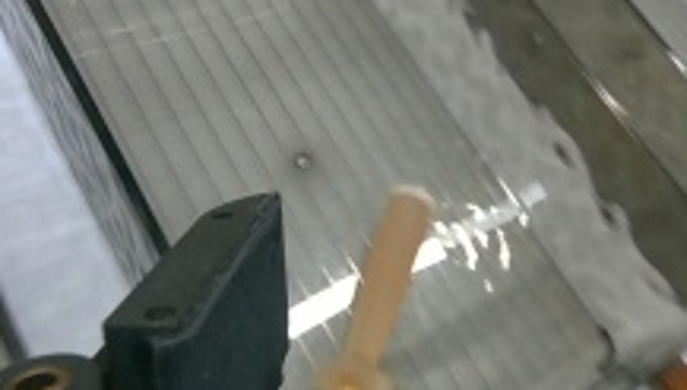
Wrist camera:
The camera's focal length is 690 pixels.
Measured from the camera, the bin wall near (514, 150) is 0.273 metres away.
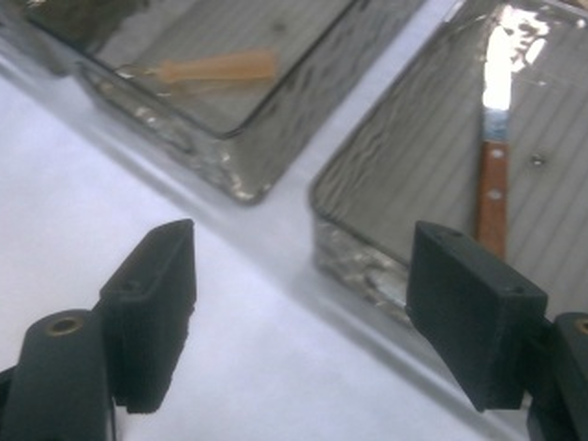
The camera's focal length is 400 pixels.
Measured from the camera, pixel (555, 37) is 0.281 metres away.
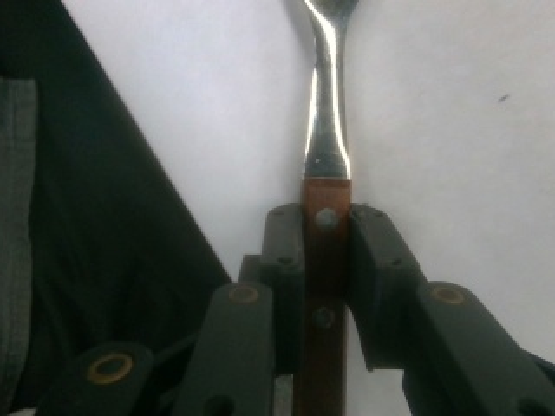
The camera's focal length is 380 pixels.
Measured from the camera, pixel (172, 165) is 0.113 metres away.
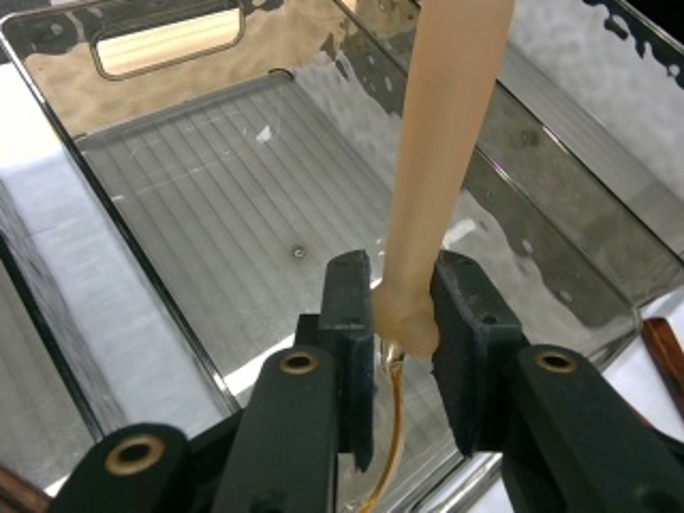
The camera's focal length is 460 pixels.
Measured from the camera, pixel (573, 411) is 0.059 metres away.
